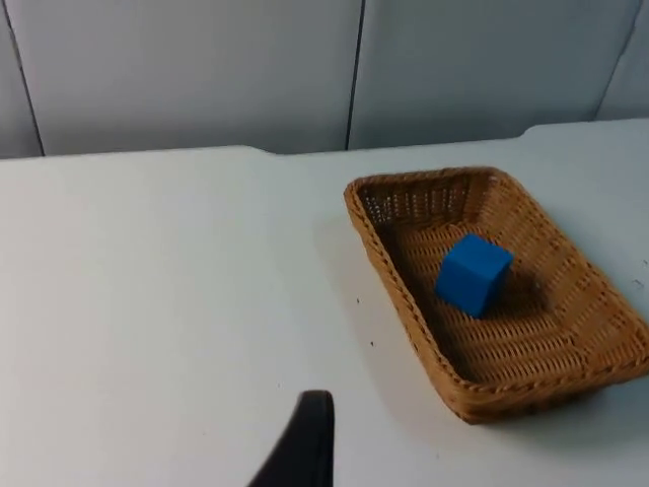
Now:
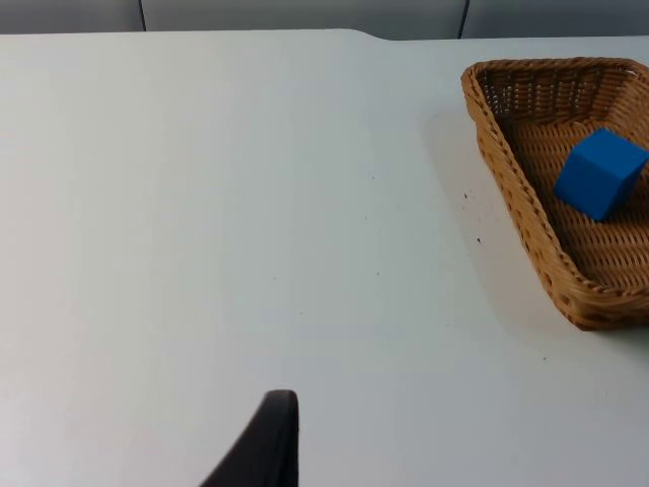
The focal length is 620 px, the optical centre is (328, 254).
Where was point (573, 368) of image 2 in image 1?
[464, 464]
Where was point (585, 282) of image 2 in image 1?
[461, 383]
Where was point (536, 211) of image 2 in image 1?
[416, 317]
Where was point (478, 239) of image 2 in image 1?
[371, 343]
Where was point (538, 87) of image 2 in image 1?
[414, 196]
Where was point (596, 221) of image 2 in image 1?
[475, 318]
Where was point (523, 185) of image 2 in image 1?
[403, 292]
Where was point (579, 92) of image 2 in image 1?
[451, 198]
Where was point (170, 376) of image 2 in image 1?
out of view
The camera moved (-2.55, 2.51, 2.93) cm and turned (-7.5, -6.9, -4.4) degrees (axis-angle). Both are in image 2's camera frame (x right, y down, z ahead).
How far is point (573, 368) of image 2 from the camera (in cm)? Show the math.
In image 1: (464, 464)
Lens distortion: small
With the camera's turn undone = (464, 464) rotated by (7.5, 6.9, 4.4) degrees = (525, 395)
Parallax in x = 525 - 573 = -48 px
Pixels from centre = 525 - 328 = 197 px
Depth = (focal length * move right - pixels from centre * move ahead) / parallax = (620 * (-2.55) - 197 * 2.93) / (-48) = (-1581 - 577.21) / (-48) = -2158.21 / (-48) = 45.0 cm
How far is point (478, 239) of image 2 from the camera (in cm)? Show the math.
In image 1: (371, 343)
Lens distortion: small
With the camera's turn undone = (371, 343) rotated by (7.5, 6.9, 4.4) degrees = (442, 268)
Parallax in x = 442 - 478 = -36 px
Pixels from centre = 442 - 328 = 114 px
Depth = (focal length * move right - pixels from centre * move ahead) / parallax = (620 * (-2.55) - 114 * 2.93) / (-36) = (-1581 - 334.02) / (-36) = -1915.02 / (-36) = 53.2 cm
